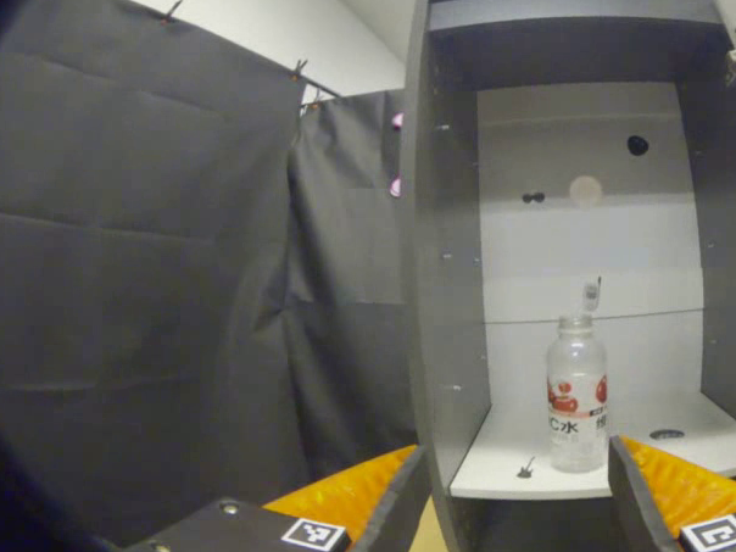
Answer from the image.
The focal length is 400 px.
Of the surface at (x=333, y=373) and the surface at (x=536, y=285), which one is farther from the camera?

surface at (x=333, y=373)

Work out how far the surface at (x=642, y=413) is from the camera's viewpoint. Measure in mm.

467

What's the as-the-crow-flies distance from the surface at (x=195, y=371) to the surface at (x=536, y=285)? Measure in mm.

948

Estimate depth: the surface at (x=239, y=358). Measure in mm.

1142

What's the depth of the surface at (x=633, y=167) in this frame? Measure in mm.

561

